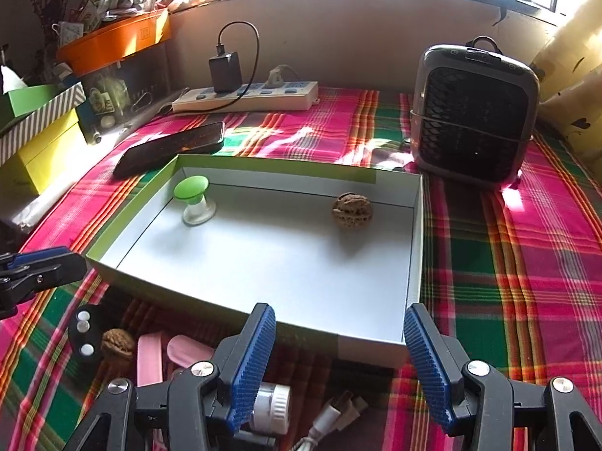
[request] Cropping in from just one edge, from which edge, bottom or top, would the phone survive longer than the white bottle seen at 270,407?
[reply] bottom
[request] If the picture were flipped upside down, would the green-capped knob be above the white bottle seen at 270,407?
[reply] no
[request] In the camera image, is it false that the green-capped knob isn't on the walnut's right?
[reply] no
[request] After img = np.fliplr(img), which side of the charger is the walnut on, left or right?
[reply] left
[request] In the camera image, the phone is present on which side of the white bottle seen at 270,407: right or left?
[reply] left
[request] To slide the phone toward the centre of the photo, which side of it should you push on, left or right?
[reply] left
